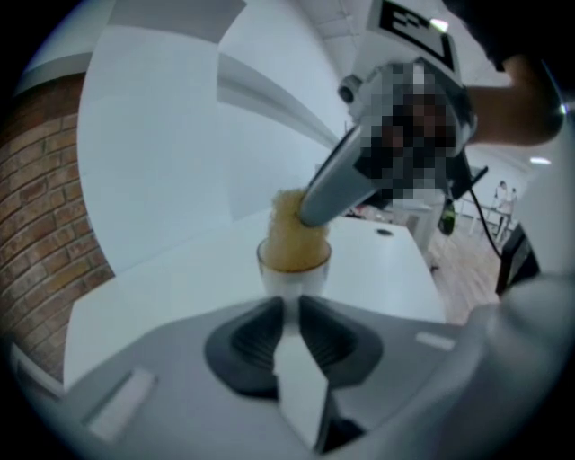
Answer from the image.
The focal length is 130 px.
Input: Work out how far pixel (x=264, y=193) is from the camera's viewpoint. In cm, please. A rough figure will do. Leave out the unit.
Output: 90
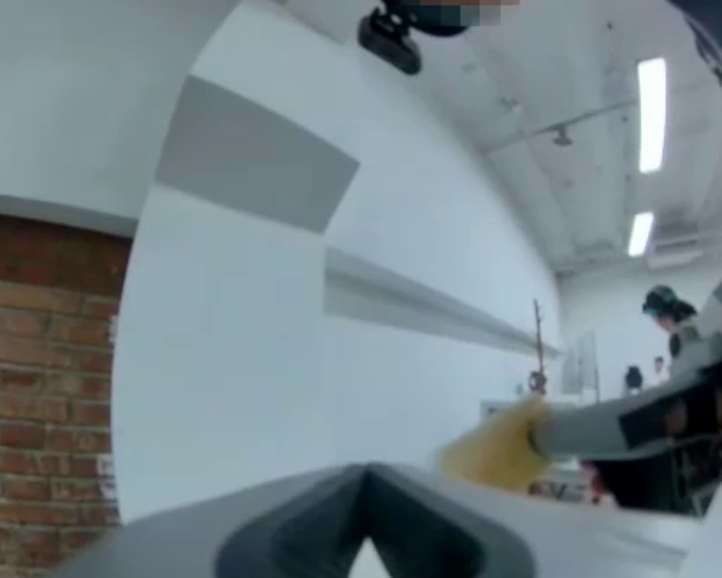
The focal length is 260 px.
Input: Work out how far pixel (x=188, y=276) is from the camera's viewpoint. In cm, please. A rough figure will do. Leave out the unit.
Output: 44
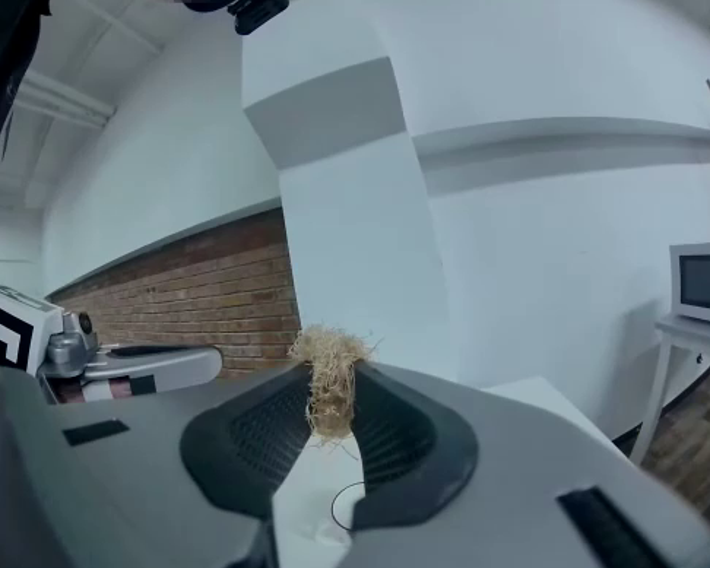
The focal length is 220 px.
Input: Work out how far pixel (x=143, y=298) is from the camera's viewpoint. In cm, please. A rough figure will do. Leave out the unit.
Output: 100
